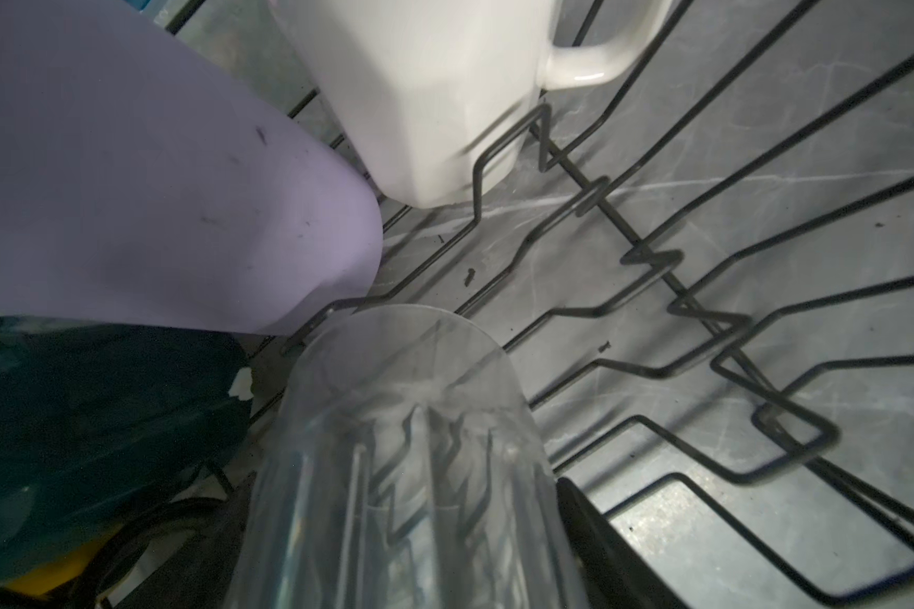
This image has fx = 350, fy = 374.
Where in the image can you see a lilac tumbler? Write 'not visible' for anything that's not in the picture.
Answer: (119, 172)
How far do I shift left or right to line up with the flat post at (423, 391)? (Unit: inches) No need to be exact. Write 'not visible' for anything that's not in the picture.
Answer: not visible
Find the cream mug. Give the pixel, then the depth in inches. Write 'not visible' for anything that's not in the picture.
Answer: (418, 81), 3 inches
